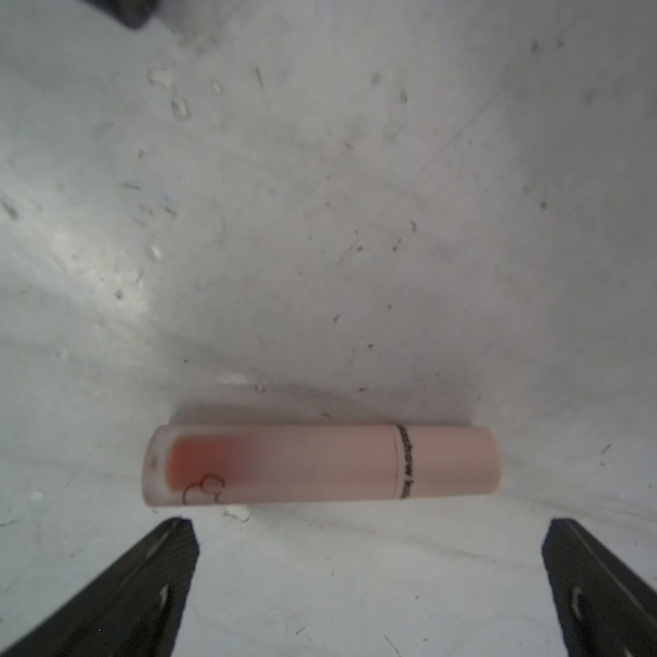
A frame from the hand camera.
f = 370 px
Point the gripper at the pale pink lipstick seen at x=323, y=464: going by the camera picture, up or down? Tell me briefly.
Looks like up.
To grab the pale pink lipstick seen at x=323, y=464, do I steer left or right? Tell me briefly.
Left, judging by the image.
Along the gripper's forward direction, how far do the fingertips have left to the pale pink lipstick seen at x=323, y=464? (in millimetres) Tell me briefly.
6 mm forward.
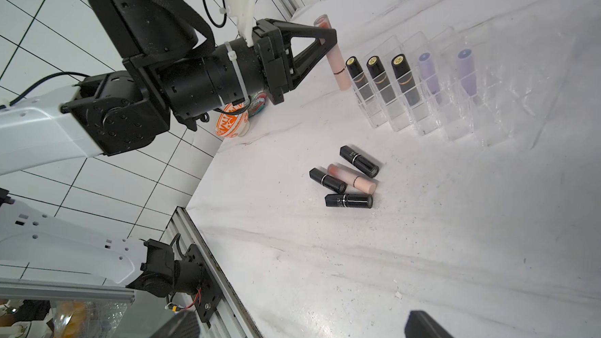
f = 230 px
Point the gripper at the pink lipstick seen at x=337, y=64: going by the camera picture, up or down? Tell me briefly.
Looks like up.
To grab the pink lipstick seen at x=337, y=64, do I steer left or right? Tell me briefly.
Right, judging by the image.
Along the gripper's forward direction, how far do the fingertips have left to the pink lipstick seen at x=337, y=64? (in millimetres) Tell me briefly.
271 mm forward.
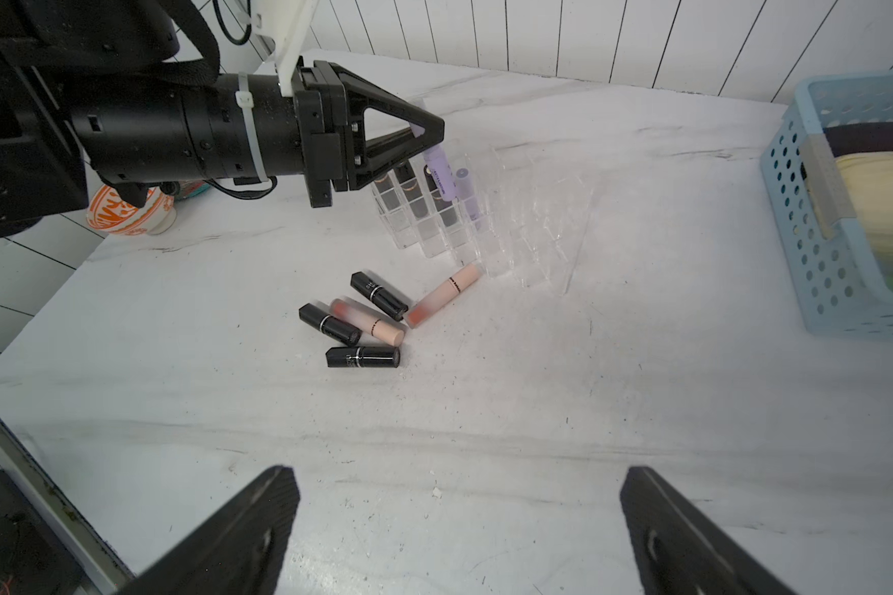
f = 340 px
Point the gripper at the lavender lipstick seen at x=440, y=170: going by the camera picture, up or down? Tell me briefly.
Looks like up.
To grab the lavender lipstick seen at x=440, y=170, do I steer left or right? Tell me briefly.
Left, judging by the image.
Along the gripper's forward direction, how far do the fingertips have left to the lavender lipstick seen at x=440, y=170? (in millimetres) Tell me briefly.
264 mm forward.
